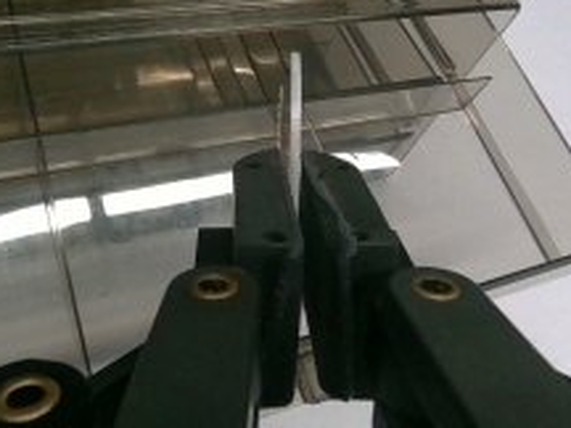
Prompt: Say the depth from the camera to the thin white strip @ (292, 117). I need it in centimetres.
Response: approx. 11.0 cm

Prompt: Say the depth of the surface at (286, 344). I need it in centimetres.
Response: approx. 8.4 cm

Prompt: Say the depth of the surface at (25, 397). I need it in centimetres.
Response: approx. 6.2 cm

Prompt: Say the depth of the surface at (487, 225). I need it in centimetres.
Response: approx. 27.4 cm

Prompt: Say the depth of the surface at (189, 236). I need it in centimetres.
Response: approx. 22.5 cm

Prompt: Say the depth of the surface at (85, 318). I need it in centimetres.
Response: approx. 19.8 cm

